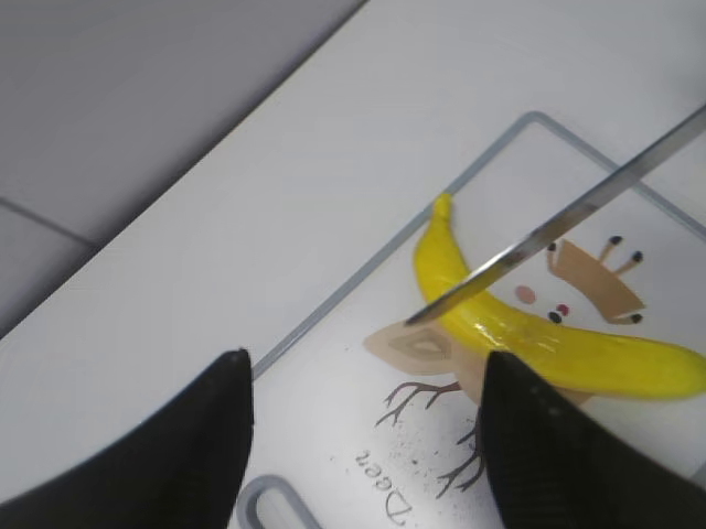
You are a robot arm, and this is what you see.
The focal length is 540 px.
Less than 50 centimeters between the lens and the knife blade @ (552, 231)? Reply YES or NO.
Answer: YES.
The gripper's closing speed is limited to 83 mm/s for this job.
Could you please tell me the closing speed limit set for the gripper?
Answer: The gripper's closing speed is limited to 83 mm/s.
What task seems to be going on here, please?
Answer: Apparently cutting a banana.
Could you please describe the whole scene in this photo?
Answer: A yellow banana-shaped object lies on a white surface printed with a cartoon deer and a grey outline. A long, flat metallic strip that looks like a blade reaches over it from the upper right. Two dark gripper fingers are visible at the bottom edge.
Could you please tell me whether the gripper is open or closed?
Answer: It is open.
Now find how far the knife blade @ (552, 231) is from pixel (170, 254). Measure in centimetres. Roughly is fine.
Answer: 28 centimeters.
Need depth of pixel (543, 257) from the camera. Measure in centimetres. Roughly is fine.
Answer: 36 centimeters.
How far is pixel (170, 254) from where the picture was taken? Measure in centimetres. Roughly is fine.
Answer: 42 centimeters.
